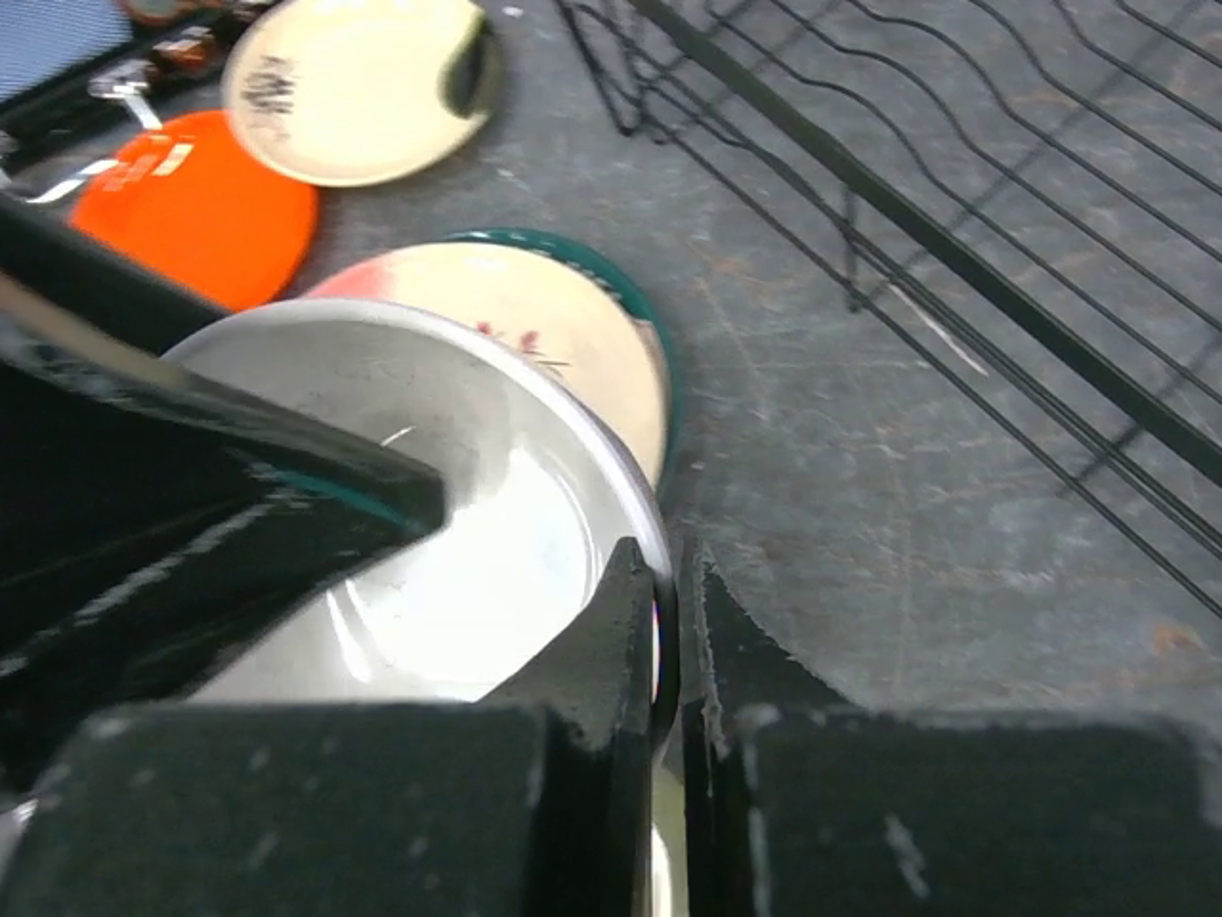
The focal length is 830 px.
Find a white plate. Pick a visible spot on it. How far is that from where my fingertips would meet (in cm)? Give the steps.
Where the fingertips would meet: at (670, 554), depth: about 15.0 cm
White plate: at (342, 119), depth: about 46.3 cm
Ahead = object depth - fingertip depth = 46.3 - 15.0 = 31.3 cm
Right of the fingertips: about -18.9 cm
Down from the fingertips: about -21.0 cm
Total distance = sqrt(ahead^2 + right^2 + down^2) = sqrt(31.3^2 + (-18.9)^2 + (-21.0)^2) = 42.2 cm
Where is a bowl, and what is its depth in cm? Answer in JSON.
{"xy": [438, 619], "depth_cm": 17.6}
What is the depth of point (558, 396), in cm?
12.8
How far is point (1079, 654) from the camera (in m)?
0.338
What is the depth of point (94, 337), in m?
0.103
